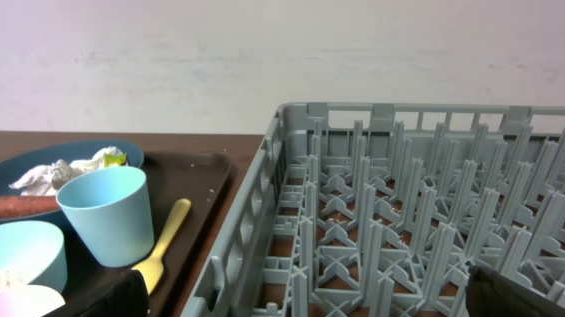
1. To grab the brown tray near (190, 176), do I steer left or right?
I'm going with left.
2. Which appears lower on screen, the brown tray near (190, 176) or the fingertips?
In the photo, the fingertips appear lower than the brown tray near (190, 176).
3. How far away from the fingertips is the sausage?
Close to 0.438 m.
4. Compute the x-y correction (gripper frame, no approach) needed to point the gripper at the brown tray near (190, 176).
Move 0.167 m left and 0.129 m down.
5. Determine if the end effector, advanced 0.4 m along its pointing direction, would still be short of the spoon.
no
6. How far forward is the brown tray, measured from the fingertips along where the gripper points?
Around 0.372 m forward.
